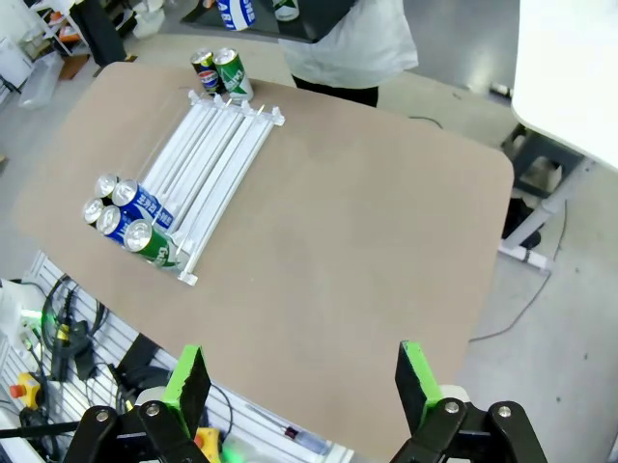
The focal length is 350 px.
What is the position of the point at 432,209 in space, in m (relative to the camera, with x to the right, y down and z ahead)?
(0.214, -0.053, 0.587)

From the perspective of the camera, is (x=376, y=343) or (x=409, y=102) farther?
(x=409, y=102)

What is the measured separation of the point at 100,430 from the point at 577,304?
1791 mm

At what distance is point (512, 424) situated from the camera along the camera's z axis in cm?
8.6

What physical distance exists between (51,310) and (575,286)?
2.04 m

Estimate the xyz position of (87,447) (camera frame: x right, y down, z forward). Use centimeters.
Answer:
(-6.1, 5.7, 7.1)

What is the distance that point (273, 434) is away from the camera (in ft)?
2.06

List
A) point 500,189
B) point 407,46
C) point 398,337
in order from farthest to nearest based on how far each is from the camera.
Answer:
point 407,46 → point 500,189 → point 398,337

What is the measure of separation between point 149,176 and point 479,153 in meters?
0.68

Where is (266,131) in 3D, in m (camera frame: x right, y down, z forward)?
(-0.088, -0.220, 0.686)

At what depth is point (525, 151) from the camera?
1245 mm

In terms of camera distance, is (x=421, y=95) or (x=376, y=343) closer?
(x=376, y=343)

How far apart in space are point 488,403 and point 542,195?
100.2cm

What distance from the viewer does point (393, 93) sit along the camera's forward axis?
178.2 centimetres

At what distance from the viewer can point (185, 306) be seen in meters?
0.59

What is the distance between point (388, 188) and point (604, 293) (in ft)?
4.90

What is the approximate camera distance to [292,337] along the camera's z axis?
21.62 inches

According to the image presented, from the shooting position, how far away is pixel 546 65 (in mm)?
683

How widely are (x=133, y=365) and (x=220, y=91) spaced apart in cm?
66.5

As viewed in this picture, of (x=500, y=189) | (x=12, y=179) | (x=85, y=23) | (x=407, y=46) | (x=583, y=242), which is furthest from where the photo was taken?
(x=12, y=179)

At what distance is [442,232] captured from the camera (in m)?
0.57

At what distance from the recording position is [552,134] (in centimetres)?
61.6

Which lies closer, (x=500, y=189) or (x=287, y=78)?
(x=500, y=189)
